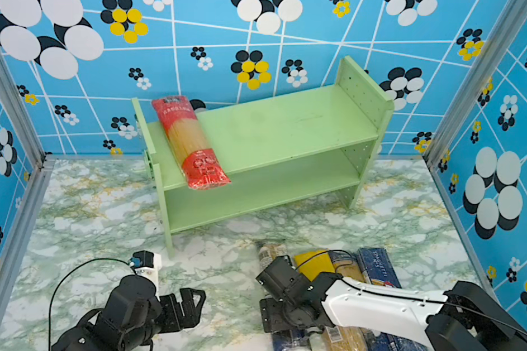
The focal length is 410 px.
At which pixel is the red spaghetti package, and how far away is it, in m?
(203, 168), 0.764 m
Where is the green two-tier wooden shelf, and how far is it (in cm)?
(305, 145), 87.3 cm
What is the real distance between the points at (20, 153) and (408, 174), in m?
1.118
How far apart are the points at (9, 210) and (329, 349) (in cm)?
88.4
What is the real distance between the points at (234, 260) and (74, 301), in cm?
38.5
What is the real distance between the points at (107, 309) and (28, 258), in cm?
50.8
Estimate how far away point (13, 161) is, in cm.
114.6
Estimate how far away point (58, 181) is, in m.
1.173
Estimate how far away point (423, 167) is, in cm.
119.8
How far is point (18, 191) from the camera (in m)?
1.171
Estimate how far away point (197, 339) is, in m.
0.888
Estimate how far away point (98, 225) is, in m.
1.078
